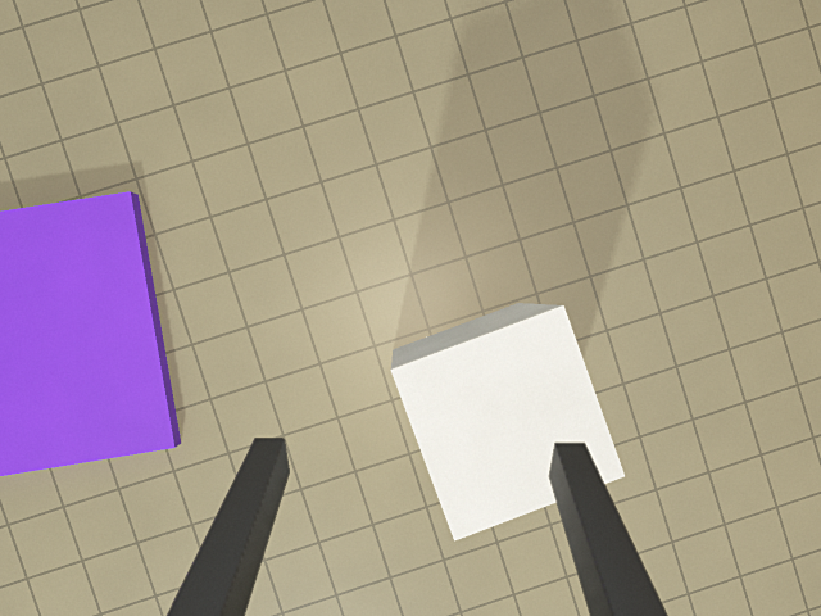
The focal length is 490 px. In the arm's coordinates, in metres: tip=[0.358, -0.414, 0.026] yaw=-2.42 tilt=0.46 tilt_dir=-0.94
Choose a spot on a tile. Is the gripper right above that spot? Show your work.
Tile: pixel (80, 336)
Going straight down, the gripper lands at: (415, 430)
Offset right in the image: about -0.123 m
Offset up in the image: about 0.022 m
Image right, in the arm's axes = (cos(yaw), sin(yaw)) = (cos(-2.42), sin(-2.42)) = (-0.751, -0.661)
Image up, in the arm's axes = (-sin(yaw), cos(yaw)) = (0.661, -0.751)
Move = offset right * image right + offset up * image up = -0.123 * (-0.751, -0.661) + 0.022 * (0.661, -0.751) = (0.107, 0.065) m
Target = tip + move = (0.358, -0.414) + (0.107, 0.065) = (0.465, -0.349) m
Distance to move = sqrt(0.107^2 + 0.065^2) = 0.125 m
Lined up (within 0.02 m)? 0.125 >= 0.02, so no
